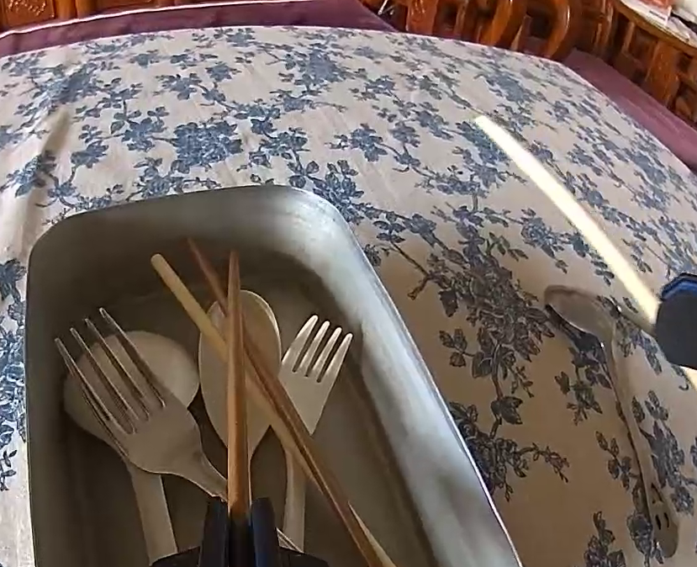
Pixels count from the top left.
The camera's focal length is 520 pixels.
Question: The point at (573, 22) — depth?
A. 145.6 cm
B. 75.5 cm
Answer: B. 75.5 cm

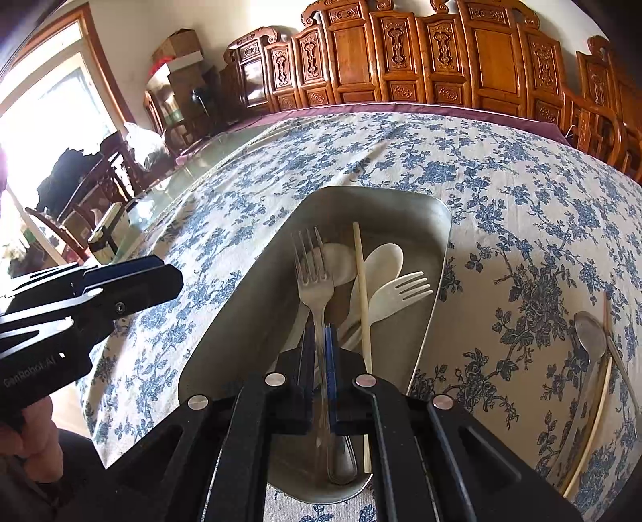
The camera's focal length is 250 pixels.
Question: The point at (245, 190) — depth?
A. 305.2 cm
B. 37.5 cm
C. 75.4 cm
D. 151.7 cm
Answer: B. 37.5 cm

